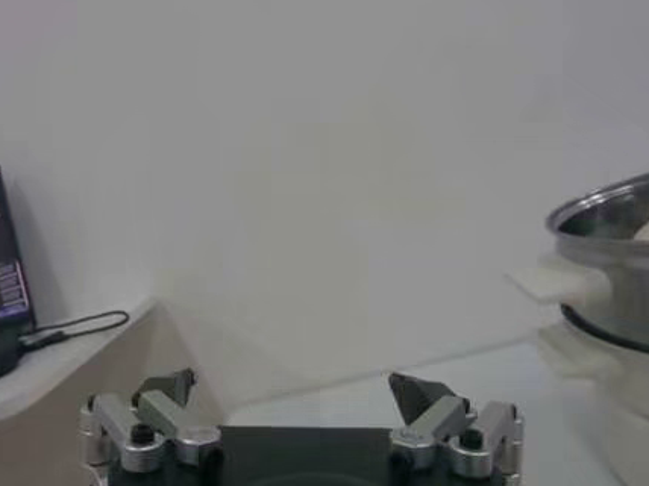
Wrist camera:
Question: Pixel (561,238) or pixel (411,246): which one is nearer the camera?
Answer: Pixel (561,238) is the nearer one.

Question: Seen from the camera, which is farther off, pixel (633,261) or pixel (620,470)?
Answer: Pixel (620,470) lies farther out.

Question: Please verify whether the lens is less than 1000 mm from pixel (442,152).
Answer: yes

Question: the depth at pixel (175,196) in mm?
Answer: Roughly 720 mm from the viewpoint.

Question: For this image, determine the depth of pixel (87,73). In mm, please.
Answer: About 701 mm.

